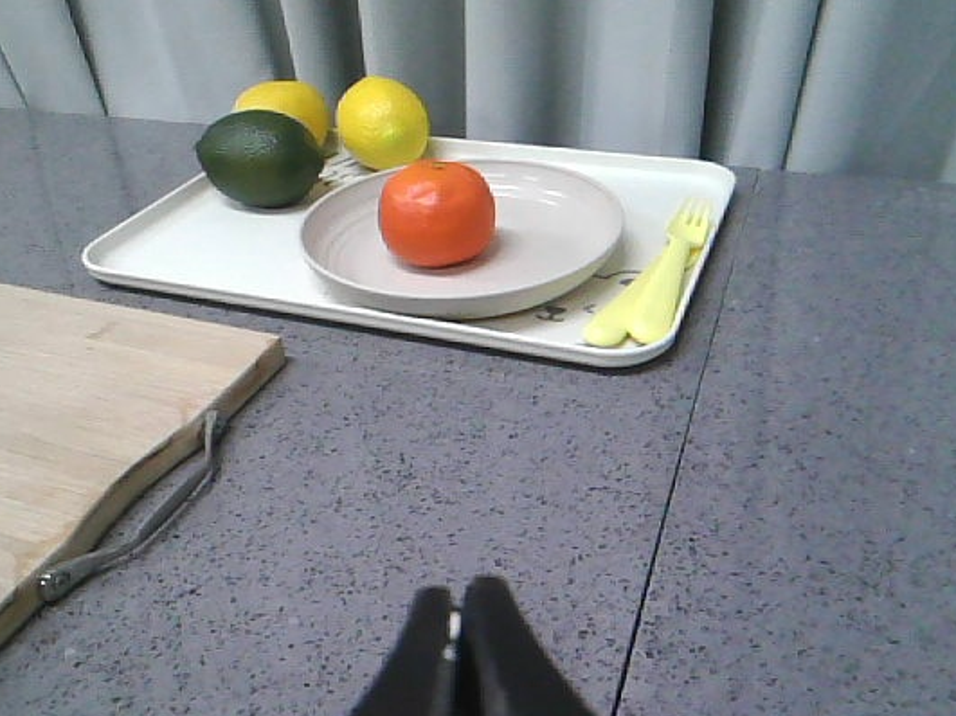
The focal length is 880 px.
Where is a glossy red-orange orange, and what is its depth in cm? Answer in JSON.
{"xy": [434, 211], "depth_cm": 50.7}
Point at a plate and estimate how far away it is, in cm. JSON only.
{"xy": [559, 220], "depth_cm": 58.4}
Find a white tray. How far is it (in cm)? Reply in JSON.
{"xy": [202, 247], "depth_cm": 60.1}
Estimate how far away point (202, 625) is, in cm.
32.7
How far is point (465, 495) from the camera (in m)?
0.374
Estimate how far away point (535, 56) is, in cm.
70.0
